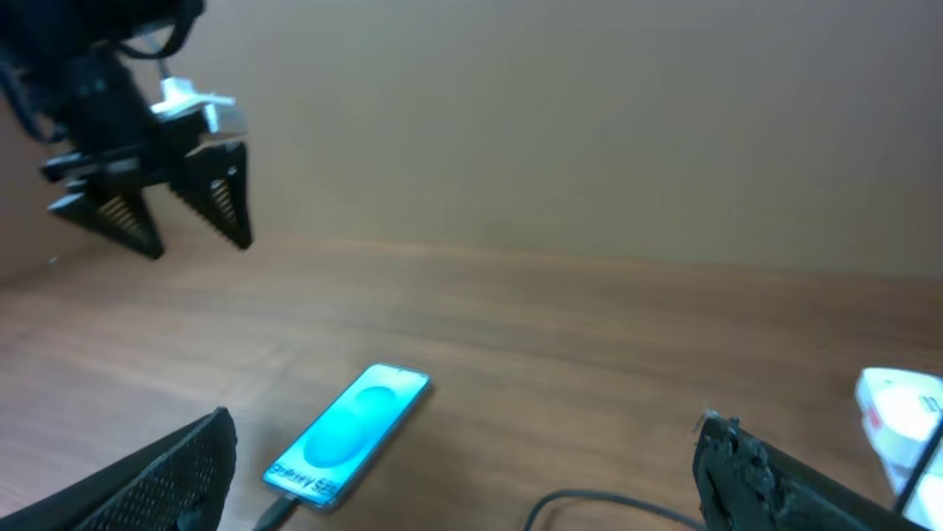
A ruler laid along the phone would read about 0.15 m.
In camera coordinates, the phone has a depth of 0.36 m.
